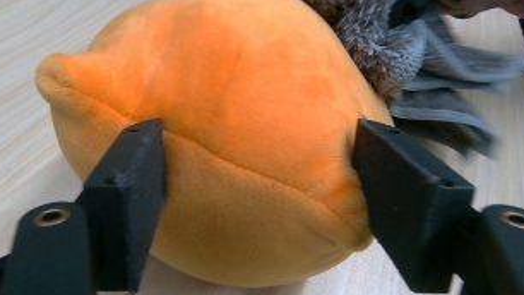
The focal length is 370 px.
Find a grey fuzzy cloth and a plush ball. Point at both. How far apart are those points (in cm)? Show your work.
Grey fuzzy cloth: at (413, 64), depth ≈ 14.8 cm
Plush ball: at (220, 59), depth ≈ 9.6 cm
Gap across the image ≈ 7.7 cm
Depth gap = 14.8 - 9.6 = 5.2 cm
Total distance = sqrt(gap across the image^2 + depth gap^2) = sqrt(7.7^2 + 5.2^2) = 9.3 cm
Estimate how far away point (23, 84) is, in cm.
23.3
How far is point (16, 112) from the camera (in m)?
0.216
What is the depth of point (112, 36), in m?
0.106
